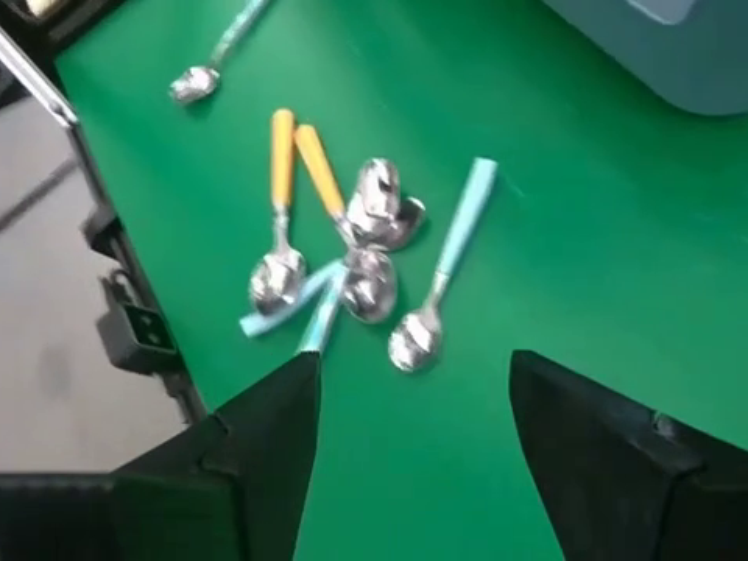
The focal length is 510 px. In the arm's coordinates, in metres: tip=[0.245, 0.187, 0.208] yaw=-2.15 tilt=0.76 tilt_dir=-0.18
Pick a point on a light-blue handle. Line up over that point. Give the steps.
Light-blue handle: pixel (482, 172)
Spot straight below the gripper: (507, 425)
Offset right in the image ≈ -0.002 m
Offset up in the image ≈ 0.169 m
Image right, in the arm's axes = (cos(yaw), sin(yaw)) = (cos(-2.15), sin(-2.15)) = (-0.547, -0.837)
Image up, in the arm's axes = (-sin(yaw), cos(yaw)) = (0.837, -0.547)
Move = offset right · image right + offset up · image up = -0.002 · (-0.547, -0.837) + 0.169 · (0.837, -0.547) = (0.143, -0.091) m
Target = tip + move = (0.245, 0.187) + (0.143, -0.091) = (0.388, 0.096) m
Distance to move = √(0.143² + (-0.091)²) = 0.169 m
Lined up before the move (within 0.02 m)? 0.169 ≥ 0.02, so no
